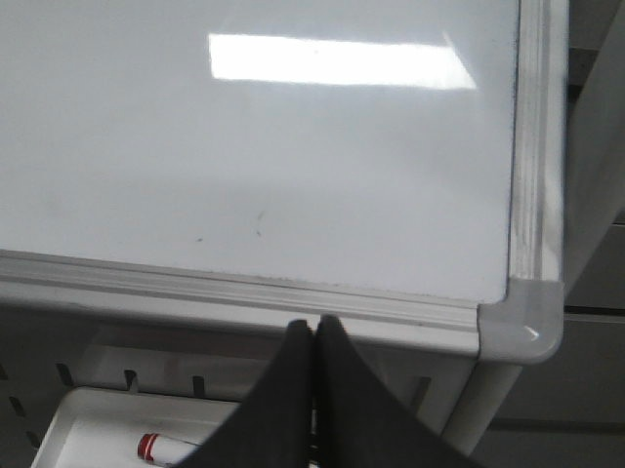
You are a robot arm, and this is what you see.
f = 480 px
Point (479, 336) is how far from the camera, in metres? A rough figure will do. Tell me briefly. Point (479, 336) sits 0.18 meters from the camera.
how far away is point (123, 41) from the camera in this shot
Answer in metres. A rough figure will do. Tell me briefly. Seen from the camera, point (123, 41) lies at a depth of 0.20 meters.
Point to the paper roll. I don't see any paper roll in this image.
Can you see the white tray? Yes
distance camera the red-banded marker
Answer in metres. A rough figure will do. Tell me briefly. The depth of the red-banded marker is 0.29 meters.
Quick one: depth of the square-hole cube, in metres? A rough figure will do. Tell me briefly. I can't spot any square-hole cube.
